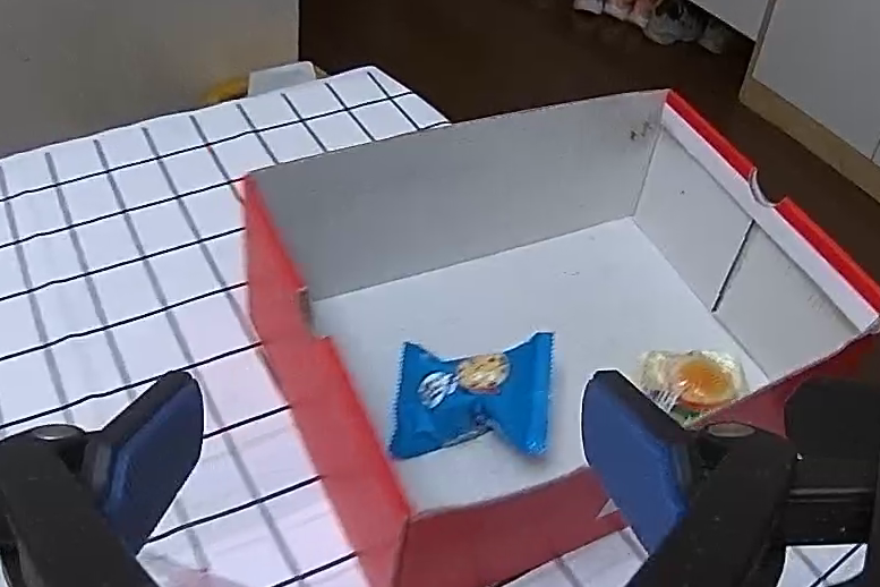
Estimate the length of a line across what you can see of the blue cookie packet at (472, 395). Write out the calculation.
Real span ~ 8.0 cm
Edge pixels: (395, 397), (549, 394)
Apparent span = sqrt((549 - 395)**2 + (397 - 394)**2) = 154 px
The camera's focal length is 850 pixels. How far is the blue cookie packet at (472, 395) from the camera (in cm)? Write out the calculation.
Distance = focal length * real span / apparent span = 850 * 8.0 / 154 = 44.2 cm
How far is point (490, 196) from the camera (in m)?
0.513
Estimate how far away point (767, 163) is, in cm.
192.9
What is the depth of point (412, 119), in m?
0.661
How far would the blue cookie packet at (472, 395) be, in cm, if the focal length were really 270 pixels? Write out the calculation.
Distance = focal length * real span / apparent span = 270 * 8.0 / 154 = 14.0 cm
